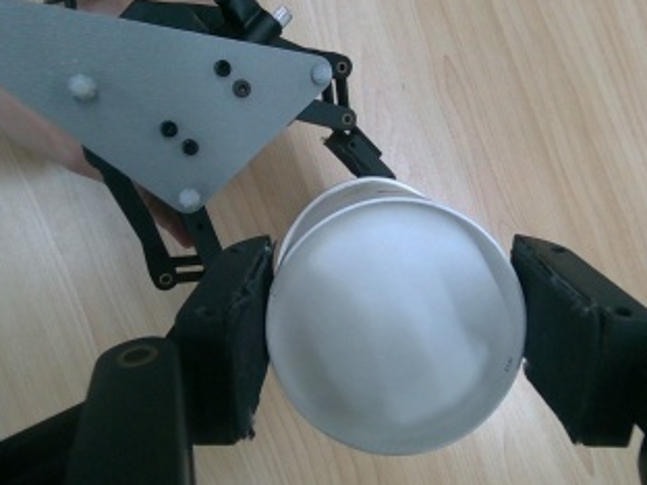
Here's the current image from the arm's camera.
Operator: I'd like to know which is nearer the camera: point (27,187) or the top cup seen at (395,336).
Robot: the top cup seen at (395,336)
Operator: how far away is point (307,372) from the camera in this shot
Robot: about 8.9 centimetres
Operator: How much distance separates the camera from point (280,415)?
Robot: about 31.8 centimetres
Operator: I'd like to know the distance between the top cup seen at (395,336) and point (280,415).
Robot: about 25.6 centimetres
